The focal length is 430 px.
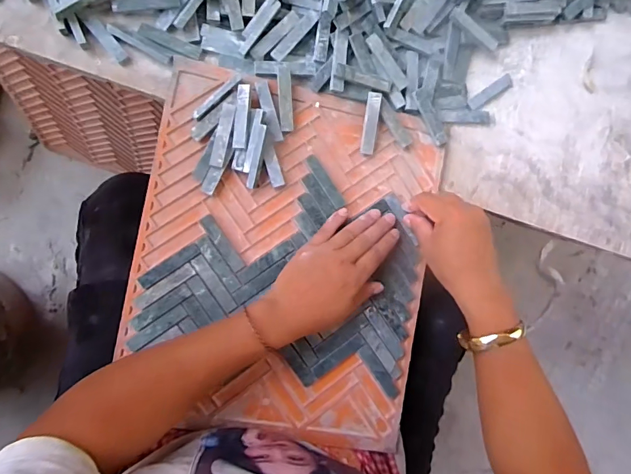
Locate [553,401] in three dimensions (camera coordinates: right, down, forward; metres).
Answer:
(0.208, 0.144, 0.377)

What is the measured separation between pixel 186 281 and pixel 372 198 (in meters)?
0.207

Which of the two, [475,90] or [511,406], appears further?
[475,90]

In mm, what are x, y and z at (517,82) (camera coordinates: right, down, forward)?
(231, -176, 492)

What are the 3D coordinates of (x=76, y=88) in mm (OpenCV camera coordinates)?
(-323, -201, 585)

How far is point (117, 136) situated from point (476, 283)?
22.70 inches

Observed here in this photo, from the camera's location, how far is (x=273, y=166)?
437mm

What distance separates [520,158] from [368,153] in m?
0.179

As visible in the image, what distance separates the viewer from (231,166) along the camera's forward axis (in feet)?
1.422

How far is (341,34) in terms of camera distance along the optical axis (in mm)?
441

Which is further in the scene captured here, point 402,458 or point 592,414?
point 592,414

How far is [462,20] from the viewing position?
0.460 metres

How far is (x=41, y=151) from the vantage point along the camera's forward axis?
0.754 meters

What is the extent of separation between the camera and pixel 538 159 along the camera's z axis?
491 millimetres

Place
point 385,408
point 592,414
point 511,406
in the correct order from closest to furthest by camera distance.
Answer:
point 511,406 < point 385,408 < point 592,414

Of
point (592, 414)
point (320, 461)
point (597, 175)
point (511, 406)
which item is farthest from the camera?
point (592, 414)

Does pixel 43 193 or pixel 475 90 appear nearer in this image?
pixel 475 90

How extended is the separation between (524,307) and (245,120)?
2.573ft

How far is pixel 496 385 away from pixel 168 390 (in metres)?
0.283

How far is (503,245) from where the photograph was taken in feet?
3.028

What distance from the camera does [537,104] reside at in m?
0.495

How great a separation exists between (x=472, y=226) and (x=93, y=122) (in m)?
0.580

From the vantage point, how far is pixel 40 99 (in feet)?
2.060
